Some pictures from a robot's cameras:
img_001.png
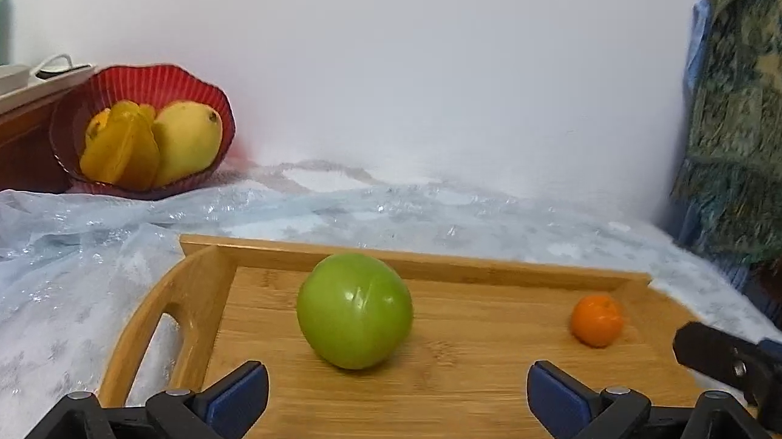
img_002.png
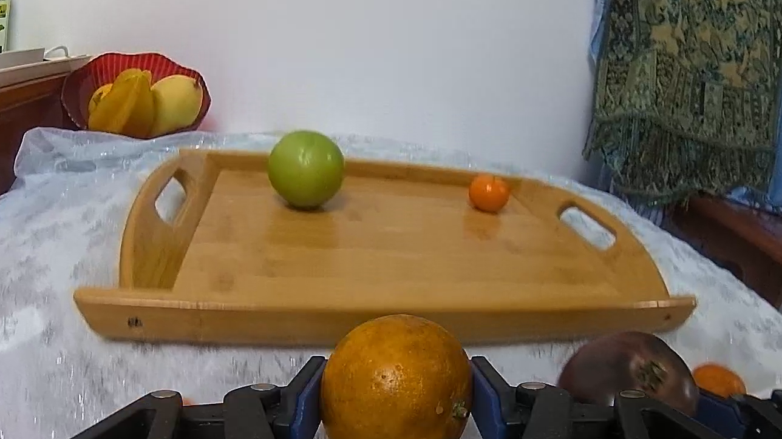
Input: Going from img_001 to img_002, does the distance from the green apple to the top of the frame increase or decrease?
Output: decrease
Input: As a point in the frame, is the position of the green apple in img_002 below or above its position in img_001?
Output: above
